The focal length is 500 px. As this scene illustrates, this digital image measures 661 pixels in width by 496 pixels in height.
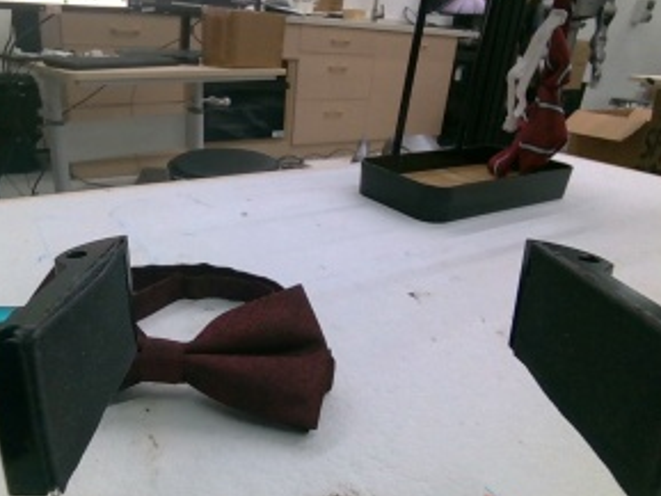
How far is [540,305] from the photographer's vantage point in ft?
0.32

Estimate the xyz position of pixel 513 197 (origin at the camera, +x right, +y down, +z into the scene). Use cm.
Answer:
(15.7, -4.4, 45.1)

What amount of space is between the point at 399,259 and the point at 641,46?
4460 mm

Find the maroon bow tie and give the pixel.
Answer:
[248, 350]

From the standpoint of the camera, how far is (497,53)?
1.72 m

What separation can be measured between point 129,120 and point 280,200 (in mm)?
1624

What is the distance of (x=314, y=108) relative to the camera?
299.8 cm

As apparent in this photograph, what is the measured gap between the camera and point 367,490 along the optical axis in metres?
0.16

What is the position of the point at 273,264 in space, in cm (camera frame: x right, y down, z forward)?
(-3.6, 1.0, 30.5)

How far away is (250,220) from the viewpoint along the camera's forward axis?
1.209ft

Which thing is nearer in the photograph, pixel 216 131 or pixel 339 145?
pixel 216 131

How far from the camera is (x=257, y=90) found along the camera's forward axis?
2.78 meters

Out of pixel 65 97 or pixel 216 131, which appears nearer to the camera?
pixel 65 97

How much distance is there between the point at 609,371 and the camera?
7.9 centimetres

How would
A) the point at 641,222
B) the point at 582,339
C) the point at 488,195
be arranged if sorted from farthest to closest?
the point at 641,222, the point at 488,195, the point at 582,339

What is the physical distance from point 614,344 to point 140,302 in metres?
0.21

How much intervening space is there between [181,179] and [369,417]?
3.788 ft

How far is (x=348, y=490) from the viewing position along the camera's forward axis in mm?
161
